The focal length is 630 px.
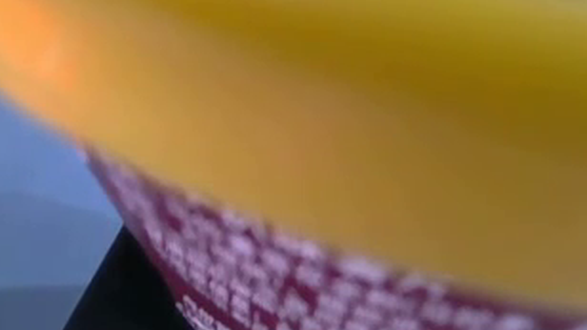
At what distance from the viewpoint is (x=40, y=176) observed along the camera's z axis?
11.95 inches

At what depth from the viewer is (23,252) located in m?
0.280

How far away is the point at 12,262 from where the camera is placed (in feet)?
0.904

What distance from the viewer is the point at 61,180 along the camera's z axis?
0.305 m

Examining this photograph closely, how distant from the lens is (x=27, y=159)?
1.008 ft

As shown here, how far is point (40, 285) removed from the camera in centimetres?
27.3
